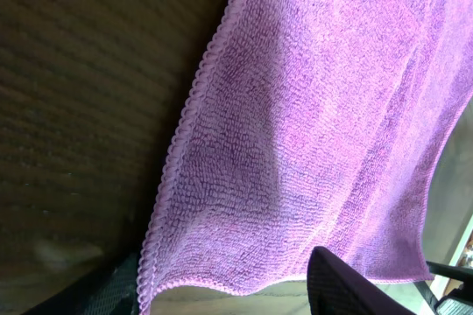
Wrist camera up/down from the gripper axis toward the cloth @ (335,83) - Up
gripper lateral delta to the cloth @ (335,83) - Right 2.1 in
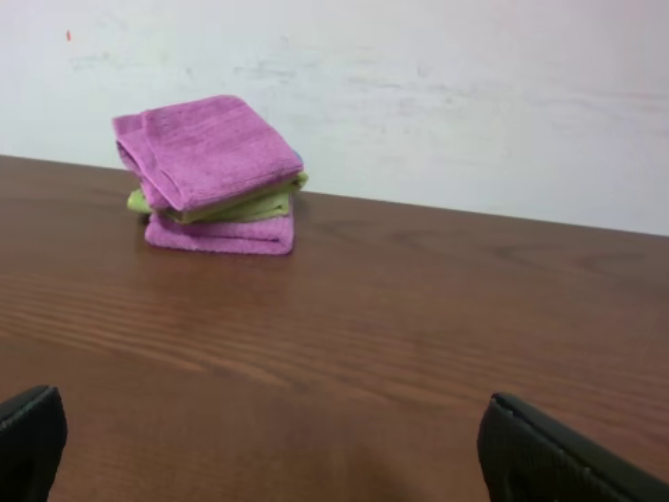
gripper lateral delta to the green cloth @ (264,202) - Left 0.3 in
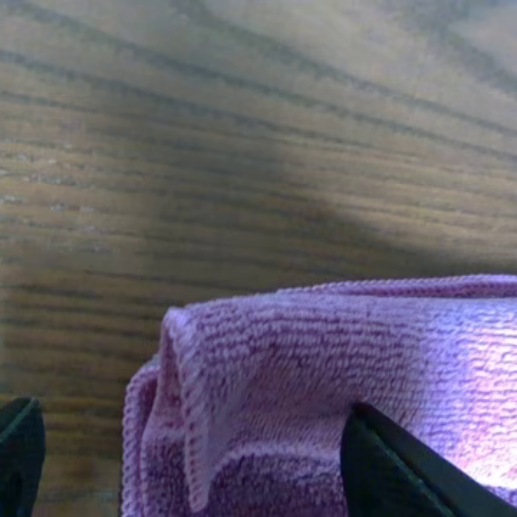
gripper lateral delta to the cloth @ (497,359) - Right 3.0 in
